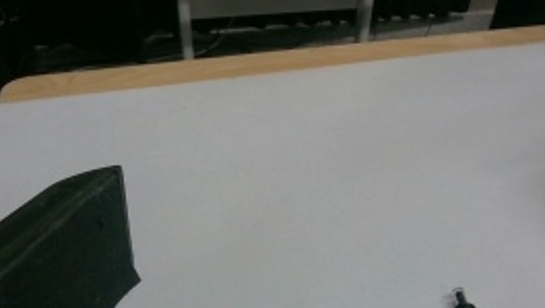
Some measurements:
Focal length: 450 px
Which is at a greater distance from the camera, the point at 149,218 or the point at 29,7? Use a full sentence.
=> In terms of distance to the camera, between the point at 149,218 and the point at 29,7 the larger belongs to the point at 29,7.
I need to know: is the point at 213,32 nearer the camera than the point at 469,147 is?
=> No.
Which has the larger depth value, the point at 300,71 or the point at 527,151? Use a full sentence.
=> Of the point at 300,71 and the point at 527,151, the more distant from the viewpoint is the point at 300,71.
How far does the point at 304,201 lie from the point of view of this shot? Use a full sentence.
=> The camera is separated from the point at 304,201 by 27.6 centimeters.
